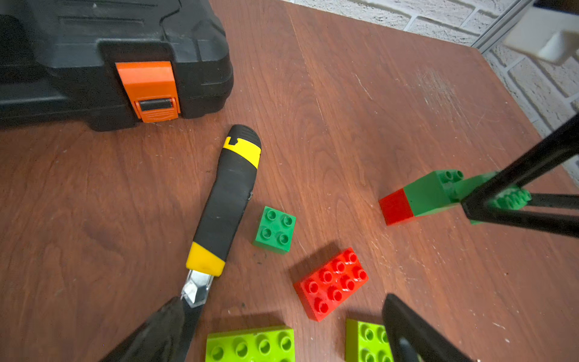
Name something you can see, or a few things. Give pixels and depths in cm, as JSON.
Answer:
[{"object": "yellow-black utility knife", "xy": [225, 201], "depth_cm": 18.0}, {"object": "lime brick", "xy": [251, 344], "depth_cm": 14.3}, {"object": "green square brick", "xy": [275, 228], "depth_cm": 18.2}]

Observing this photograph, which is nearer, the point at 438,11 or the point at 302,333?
the point at 302,333

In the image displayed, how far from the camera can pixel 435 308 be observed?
0.729 feet

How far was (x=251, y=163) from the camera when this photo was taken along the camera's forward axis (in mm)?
202

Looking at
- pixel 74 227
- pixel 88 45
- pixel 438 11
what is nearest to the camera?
pixel 88 45

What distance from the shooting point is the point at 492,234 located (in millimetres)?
294

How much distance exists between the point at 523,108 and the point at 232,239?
2.603 ft

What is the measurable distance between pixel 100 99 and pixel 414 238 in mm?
334

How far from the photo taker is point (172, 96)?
174 mm

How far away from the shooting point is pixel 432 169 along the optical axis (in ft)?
1.017

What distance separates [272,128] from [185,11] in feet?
0.409

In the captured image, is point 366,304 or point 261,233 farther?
point 366,304

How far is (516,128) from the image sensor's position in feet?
1.472

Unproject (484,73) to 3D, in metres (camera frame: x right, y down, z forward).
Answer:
(0.507, -0.271, 0.515)

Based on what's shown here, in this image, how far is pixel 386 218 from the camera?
0.245 meters

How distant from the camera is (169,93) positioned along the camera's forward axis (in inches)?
6.68

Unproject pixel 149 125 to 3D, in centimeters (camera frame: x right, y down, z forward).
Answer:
(-13.5, -5.8, 20.2)

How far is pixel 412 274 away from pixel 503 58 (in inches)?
27.66
